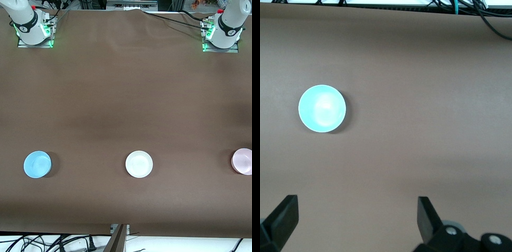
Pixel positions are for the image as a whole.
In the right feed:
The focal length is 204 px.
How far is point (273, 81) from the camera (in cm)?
55.4
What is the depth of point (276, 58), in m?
0.551
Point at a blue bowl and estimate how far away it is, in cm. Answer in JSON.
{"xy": [322, 108], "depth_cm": 54.9}
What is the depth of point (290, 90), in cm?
55.4
